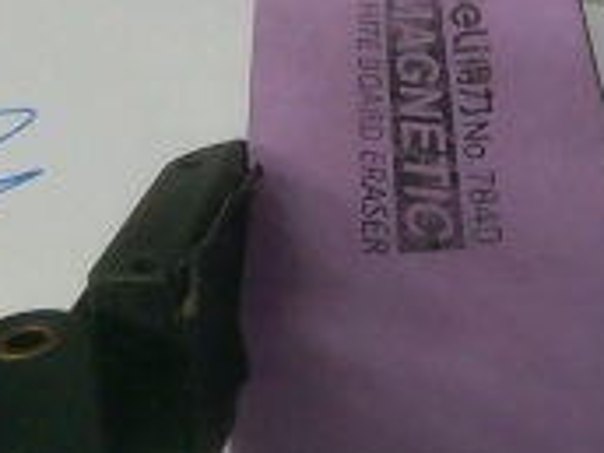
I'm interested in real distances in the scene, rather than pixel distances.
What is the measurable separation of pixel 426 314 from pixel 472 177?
0.017 m

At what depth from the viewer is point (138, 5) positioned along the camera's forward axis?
9.11 inches

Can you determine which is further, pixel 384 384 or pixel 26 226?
pixel 26 226

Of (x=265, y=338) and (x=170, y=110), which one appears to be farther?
(x=170, y=110)

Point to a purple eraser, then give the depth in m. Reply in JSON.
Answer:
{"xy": [433, 180], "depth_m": 0.088}

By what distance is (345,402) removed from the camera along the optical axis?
0.083 meters

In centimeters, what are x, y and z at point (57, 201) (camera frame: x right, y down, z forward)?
(-6.4, -0.7, 20.6)

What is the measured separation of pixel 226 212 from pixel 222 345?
14 mm

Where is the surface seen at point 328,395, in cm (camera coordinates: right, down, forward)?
(0.3, 1.8, 8.4)

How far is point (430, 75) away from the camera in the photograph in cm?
9.3

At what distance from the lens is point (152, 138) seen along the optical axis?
206 millimetres

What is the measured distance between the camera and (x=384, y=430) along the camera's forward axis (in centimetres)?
8.2

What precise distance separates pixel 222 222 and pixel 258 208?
0.011 metres

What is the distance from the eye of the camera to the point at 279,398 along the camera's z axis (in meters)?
0.085

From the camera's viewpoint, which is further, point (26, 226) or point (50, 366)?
point (26, 226)

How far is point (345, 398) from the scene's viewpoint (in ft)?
0.273

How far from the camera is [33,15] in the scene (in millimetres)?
244

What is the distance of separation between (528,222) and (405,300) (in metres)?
0.017
